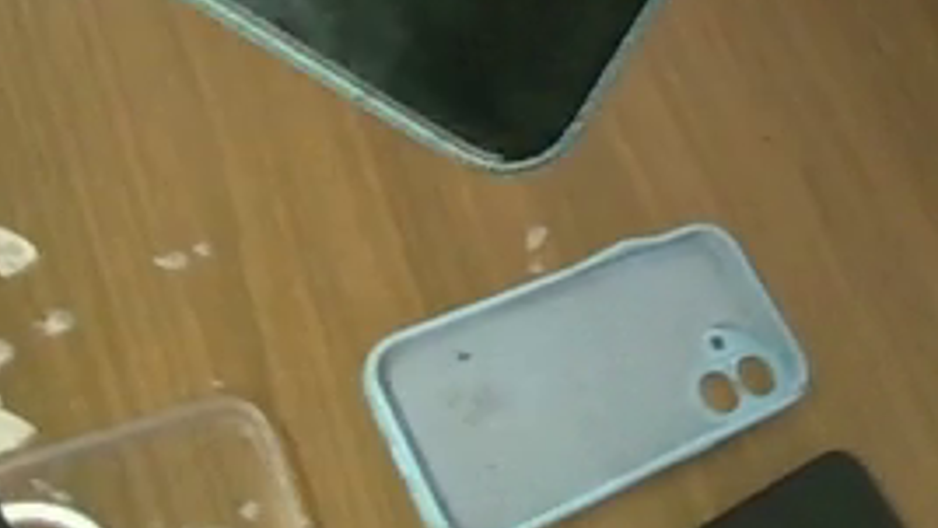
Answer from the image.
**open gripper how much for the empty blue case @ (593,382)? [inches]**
approx. 3.1in

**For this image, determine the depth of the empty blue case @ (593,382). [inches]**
approx. 18.5in

